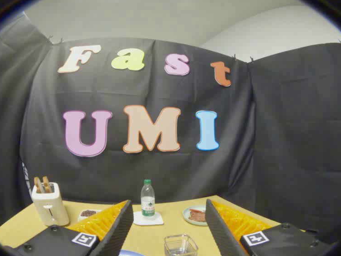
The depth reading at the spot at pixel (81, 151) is 756 mm.
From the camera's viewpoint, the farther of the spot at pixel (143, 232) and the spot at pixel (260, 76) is the spot at pixel (260, 76).
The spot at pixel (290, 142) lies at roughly 743 mm from the camera.
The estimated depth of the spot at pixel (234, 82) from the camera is 1130 mm.
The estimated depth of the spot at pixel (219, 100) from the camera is 1051 mm.
